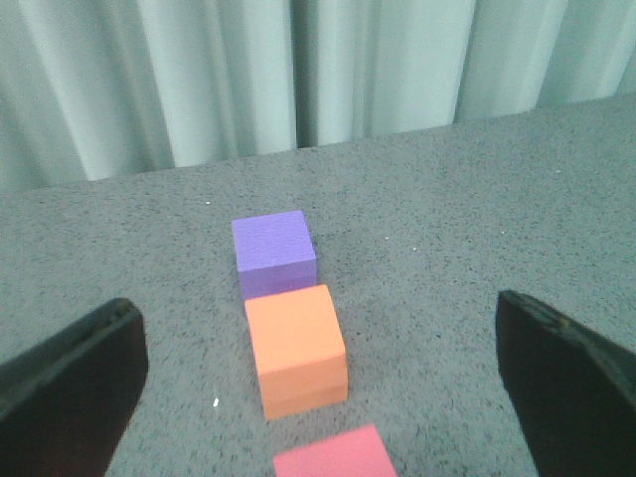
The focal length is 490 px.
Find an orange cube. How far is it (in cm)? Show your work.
Location: (294, 328)
Endpoints: (287, 292), (310, 408)
Span in the image = √((310 - 287)² + (408 - 292)²) = 118 px
Actual span ≈ 8.1 cm
Distance = focal length · actual span / span in the image = 490 · 8.1 / 118 = 33.6 cm
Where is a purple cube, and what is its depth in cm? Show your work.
Location: (276, 262)
Endpoints: (237, 260), (313, 247)
Span in the image = √((313 - 237)² + (260 - 247)²) = 77 px
Actual span ≈ 6.0 cm
Distance = focal length · actual span / span in the image = 490 · 6.0 / 77 = 38.2 cm
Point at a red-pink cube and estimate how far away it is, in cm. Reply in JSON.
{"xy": [354, 452], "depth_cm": 26.3}
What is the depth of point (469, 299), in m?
0.419
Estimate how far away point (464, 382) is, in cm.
36.2
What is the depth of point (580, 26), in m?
0.622
